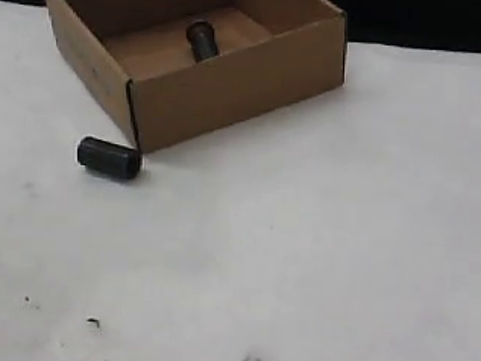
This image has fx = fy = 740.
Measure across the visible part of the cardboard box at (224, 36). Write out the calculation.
Actual size: about 17.8 cm
Edges: (78, 73), (337, 8)
Size in the image = sqrt((337 - 78)^2 + (73 - 8)^2) = 267 px
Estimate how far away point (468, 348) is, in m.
0.34
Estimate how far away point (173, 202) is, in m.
0.42
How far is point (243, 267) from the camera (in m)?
0.38
